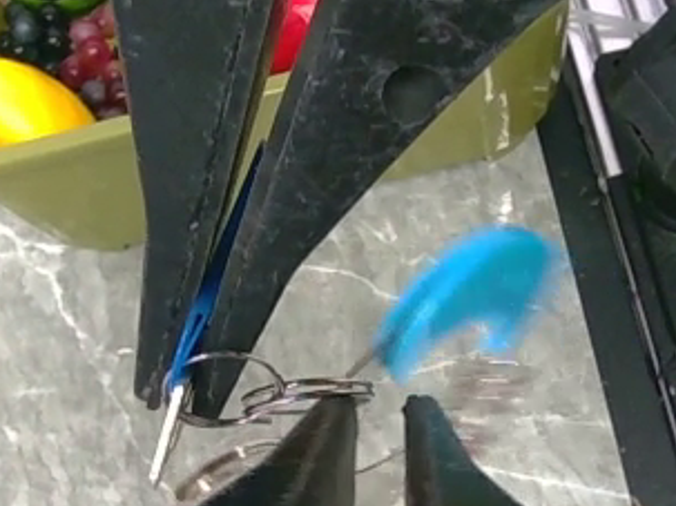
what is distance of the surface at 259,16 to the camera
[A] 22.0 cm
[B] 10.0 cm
[B]
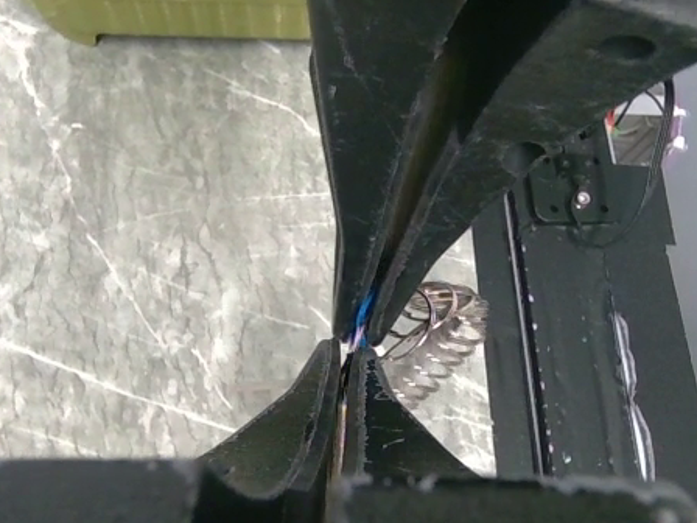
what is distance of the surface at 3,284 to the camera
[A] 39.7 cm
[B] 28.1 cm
[A]
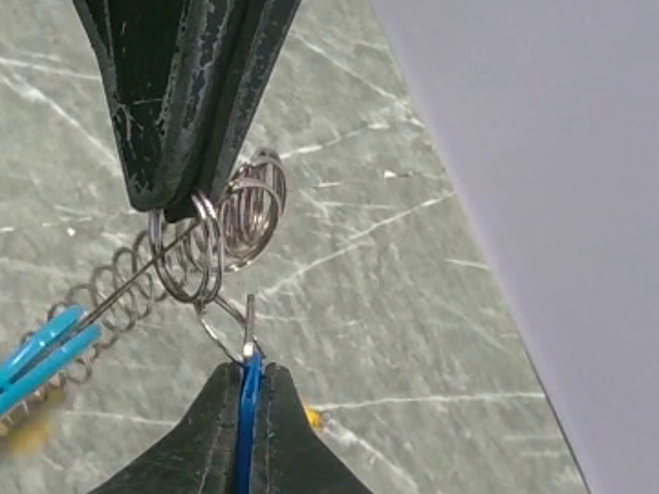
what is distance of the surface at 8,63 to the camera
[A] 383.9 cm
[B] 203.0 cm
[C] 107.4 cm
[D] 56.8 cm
[D]
